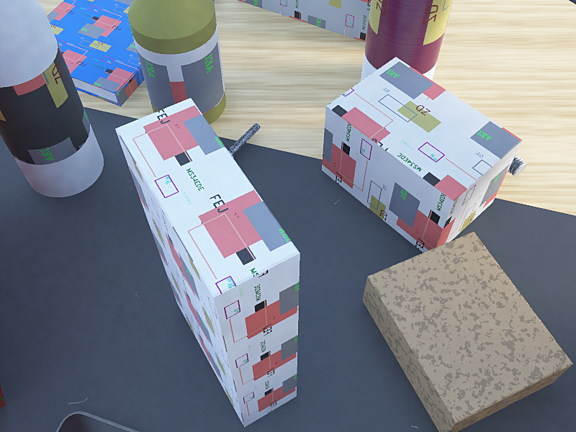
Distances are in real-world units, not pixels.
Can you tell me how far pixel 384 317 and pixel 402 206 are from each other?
82mm

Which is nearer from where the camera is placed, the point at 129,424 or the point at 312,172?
the point at 129,424

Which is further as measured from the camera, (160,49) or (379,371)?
(160,49)

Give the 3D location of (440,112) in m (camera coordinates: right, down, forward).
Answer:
(0.104, -0.071, 0.413)

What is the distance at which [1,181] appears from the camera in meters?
0.473

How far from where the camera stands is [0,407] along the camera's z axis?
1.227ft

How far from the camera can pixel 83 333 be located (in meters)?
0.402

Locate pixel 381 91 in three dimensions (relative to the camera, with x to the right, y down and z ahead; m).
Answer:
(0.066, -0.087, 0.424)

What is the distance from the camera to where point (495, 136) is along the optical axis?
1.313 feet

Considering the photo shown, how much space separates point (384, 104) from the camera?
1.369 feet

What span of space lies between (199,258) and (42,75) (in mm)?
217

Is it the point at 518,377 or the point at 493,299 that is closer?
the point at 518,377

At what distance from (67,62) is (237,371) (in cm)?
35.9

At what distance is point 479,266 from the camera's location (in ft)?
1.271

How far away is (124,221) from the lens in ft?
1.481

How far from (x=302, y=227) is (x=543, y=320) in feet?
0.585

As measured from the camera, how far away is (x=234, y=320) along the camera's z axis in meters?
0.244

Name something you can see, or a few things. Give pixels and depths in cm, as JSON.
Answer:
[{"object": "box", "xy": [462, 333], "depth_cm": 36.2}]
